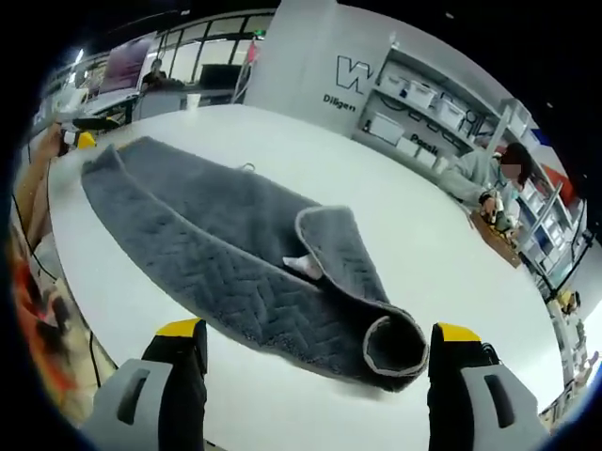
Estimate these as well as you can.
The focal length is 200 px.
I'm wondering how far the surface at (307, 72) is from the surface at (465, 183). -> 8.0ft
What's the range from the camera to the surface at (465, 183)? -> 2.8ft
Which object has the greater depth, the surface at (164, 126) or the surface at (373, 103)? -> the surface at (373, 103)
the surface at (312, 101) further than 4ft from cam
Answer yes or no. -> yes
Measure the surface at (294, 223) to the surface at (164, 126), straight line. -> 2.1ft
distance from camera to the surface at (294, 223)? -> 0.9ft
For this image, is the surface at (459, 131) less than 3ft away from the camera? Answer yes or no. -> no
How far apart, point to point, are the surface at (312, 101) and the surface at (373, 103)? -> 2.7ft
